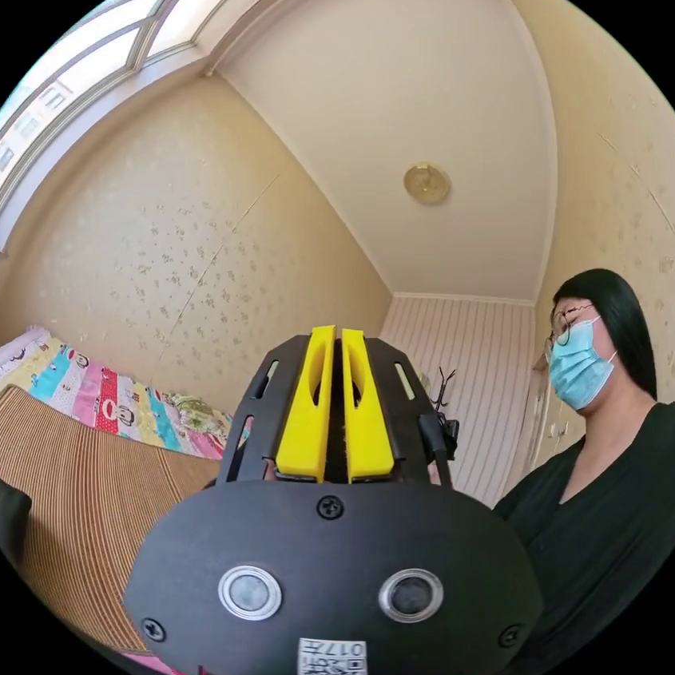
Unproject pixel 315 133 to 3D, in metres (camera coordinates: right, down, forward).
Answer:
(-0.233, -2.098, 1.734)

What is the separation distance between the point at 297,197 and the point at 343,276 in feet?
3.661

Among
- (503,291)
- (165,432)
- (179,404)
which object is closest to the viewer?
(165,432)

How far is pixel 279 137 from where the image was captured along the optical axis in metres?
1.895

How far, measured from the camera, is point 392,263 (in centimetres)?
308.2

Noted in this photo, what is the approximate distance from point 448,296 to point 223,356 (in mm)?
3111

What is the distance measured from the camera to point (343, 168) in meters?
2.042

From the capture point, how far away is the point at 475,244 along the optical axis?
2181 mm

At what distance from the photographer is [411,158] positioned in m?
1.667

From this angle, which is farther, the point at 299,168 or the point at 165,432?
the point at 299,168

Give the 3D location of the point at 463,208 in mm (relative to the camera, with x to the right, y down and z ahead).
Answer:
(1305, -1332, 1878)

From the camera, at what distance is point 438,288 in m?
3.134

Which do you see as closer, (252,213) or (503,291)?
(252,213)

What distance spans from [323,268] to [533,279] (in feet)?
8.741

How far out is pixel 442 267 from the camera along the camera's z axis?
8.961ft

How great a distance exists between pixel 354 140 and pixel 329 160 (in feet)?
1.263

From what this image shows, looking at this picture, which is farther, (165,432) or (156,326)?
(156,326)

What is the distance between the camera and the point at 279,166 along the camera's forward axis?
196.8 cm

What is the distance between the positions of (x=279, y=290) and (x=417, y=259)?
1.874 metres

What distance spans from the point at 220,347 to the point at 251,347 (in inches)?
11.47

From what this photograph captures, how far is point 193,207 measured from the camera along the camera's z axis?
1.481 meters

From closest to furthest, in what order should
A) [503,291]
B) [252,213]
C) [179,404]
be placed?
1. [179,404]
2. [252,213]
3. [503,291]

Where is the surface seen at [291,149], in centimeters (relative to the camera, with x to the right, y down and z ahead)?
(-52.8, -211.8, 198.9)
